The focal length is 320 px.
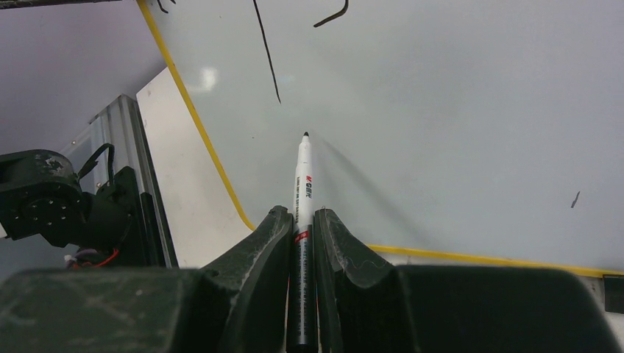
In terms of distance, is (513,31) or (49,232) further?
(49,232)

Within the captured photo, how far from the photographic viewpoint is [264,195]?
271 mm

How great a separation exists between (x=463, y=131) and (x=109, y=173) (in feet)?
1.59

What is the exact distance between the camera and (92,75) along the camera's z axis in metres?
0.55

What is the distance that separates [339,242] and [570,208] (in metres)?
0.15

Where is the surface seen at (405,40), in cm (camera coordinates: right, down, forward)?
(4.7, -6.7, 15.7)

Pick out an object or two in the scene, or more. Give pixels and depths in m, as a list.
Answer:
- white marker (303, 184): 0.158 m

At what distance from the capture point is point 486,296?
1.21 inches

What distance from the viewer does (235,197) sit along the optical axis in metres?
0.29

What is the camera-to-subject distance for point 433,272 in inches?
1.28

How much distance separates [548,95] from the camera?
145 millimetres

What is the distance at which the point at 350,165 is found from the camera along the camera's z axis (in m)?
0.22

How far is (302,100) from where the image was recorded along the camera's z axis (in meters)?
0.20

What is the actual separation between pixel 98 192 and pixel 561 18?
0.55 m

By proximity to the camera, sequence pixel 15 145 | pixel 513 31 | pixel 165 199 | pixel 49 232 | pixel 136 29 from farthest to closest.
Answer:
pixel 15 145 > pixel 136 29 > pixel 165 199 > pixel 49 232 > pixel 513 31

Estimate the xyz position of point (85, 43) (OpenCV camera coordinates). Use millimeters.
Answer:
(-361, -214, 508)

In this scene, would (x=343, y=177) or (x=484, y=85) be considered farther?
(x=343, y=177)

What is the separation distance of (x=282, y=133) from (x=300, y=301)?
5.46 inches
